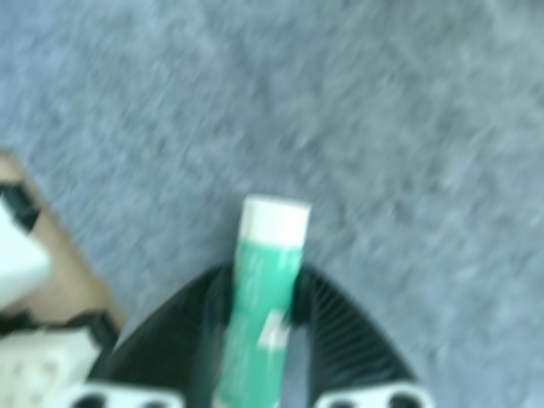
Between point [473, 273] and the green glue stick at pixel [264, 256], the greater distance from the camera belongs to point [473, 273].
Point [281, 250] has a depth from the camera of 4.5 inches.
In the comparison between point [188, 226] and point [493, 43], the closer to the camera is point [493, 43].
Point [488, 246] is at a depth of 5.3 inches.
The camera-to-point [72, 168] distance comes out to 6.6 inches.
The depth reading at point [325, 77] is 5.5 inches.
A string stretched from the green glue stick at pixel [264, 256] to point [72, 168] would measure 4.1 inches.
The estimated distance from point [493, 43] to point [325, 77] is 2.2 inches.
